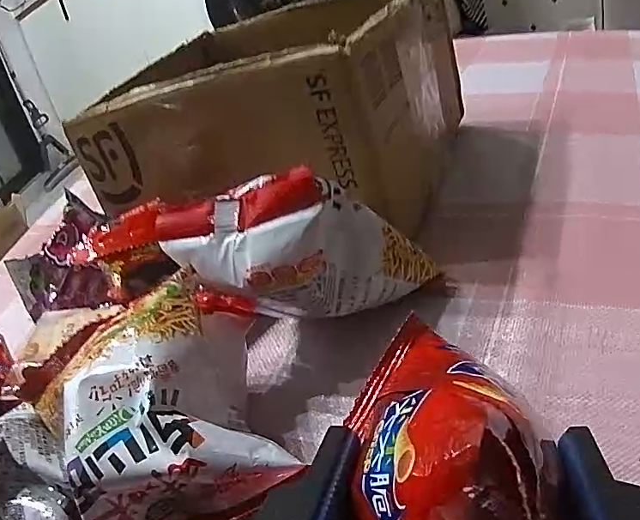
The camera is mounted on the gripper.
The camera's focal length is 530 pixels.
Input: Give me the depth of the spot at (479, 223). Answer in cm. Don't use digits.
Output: twenty-seven centimetres
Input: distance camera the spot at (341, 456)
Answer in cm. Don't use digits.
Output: ten centimetres
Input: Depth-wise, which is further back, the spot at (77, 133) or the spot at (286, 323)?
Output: the spot at (77, 133)
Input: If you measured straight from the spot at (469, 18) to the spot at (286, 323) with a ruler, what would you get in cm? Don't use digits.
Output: two hundred thirty-eight centimetres
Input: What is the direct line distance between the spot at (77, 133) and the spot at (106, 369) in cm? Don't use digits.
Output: twenty centimetres
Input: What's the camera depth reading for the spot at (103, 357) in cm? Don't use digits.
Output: eighteen centimetres
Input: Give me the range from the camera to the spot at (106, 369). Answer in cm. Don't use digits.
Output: seventeen centimetres
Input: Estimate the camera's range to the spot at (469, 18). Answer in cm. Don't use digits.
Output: two hundred twenty-two centimetres
